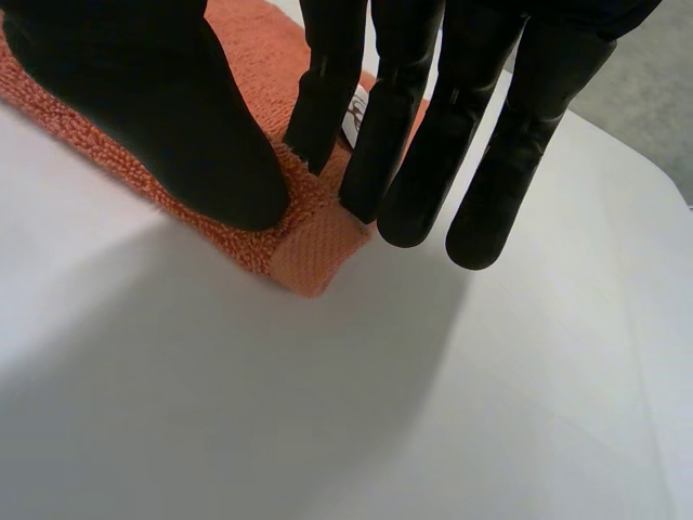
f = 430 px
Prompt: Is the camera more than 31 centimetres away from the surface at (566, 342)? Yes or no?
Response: no

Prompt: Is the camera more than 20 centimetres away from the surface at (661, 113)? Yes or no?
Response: yes

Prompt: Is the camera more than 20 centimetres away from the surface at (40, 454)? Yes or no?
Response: no

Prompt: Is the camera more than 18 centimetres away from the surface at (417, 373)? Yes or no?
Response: no

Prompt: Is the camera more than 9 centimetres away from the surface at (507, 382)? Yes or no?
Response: yes

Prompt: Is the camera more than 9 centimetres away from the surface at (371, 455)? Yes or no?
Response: yes

